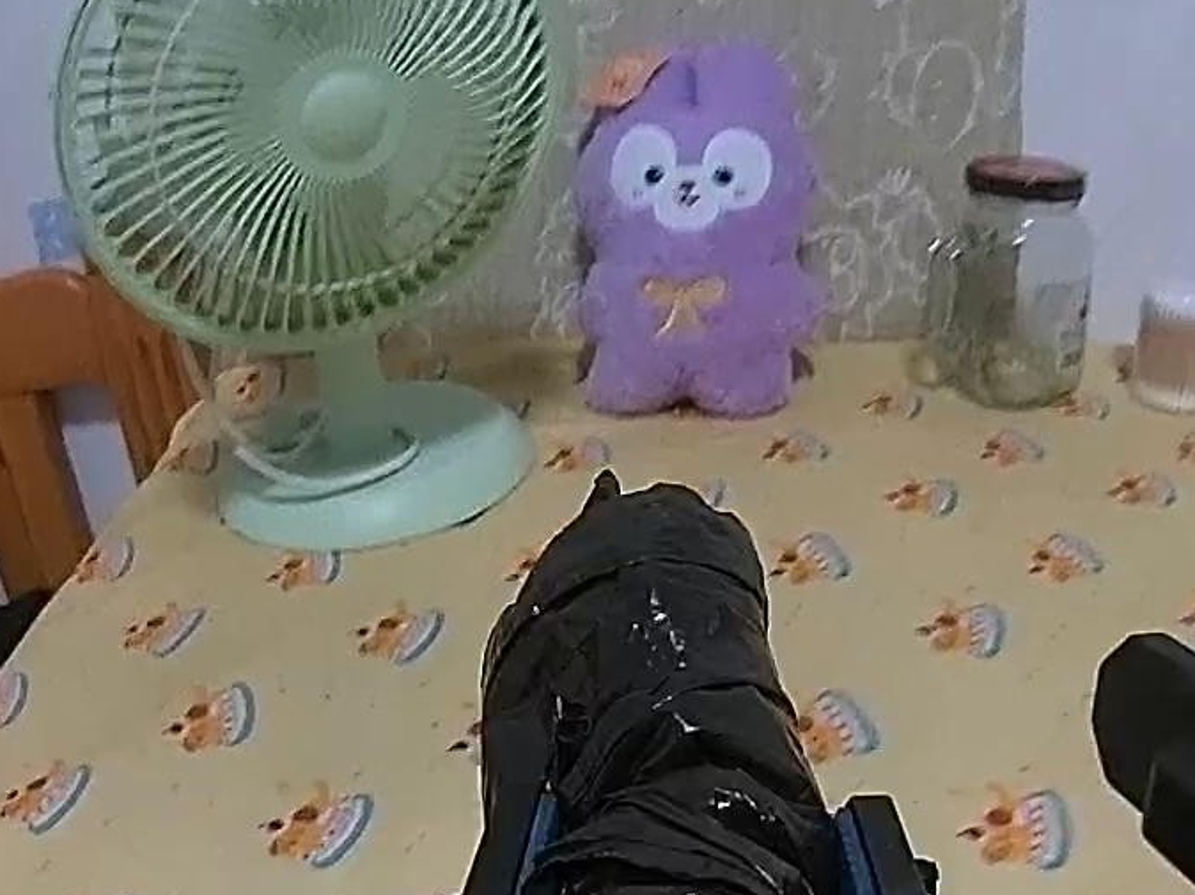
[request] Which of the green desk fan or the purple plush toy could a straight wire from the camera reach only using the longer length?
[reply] The purple plush toy.
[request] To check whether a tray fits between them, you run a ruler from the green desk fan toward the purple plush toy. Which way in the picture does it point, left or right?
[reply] Right.
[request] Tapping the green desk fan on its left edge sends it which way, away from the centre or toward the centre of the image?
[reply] Toward the centre.
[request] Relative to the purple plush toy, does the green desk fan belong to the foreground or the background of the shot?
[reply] The foreground.
